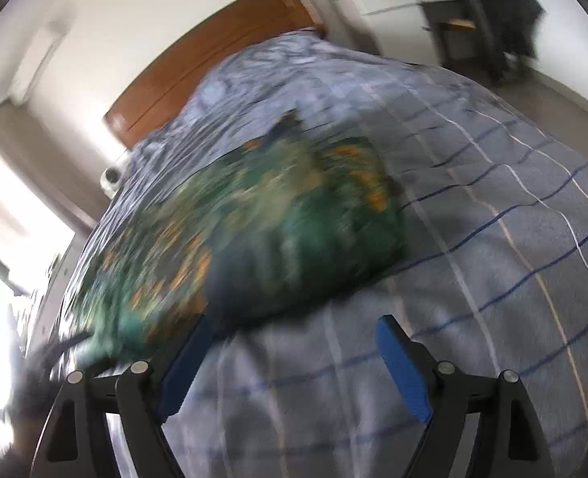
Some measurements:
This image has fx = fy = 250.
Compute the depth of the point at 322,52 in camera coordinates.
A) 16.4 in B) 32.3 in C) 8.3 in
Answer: B
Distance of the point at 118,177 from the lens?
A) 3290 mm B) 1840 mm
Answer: B
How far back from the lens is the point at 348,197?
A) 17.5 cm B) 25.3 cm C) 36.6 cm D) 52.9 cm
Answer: A
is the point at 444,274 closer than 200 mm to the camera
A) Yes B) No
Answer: A
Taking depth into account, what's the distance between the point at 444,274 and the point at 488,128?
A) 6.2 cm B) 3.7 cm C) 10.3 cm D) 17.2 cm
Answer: D
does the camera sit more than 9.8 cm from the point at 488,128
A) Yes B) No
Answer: A
